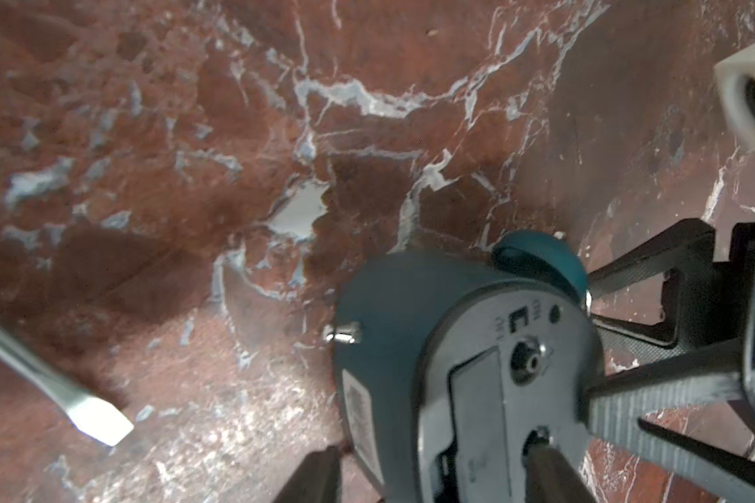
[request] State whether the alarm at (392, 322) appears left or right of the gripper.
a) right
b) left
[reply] b) left
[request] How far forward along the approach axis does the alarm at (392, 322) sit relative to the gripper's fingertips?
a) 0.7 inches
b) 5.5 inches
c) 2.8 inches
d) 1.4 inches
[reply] d) 1.4 inches
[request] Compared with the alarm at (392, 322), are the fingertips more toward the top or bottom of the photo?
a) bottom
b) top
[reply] a) bottom
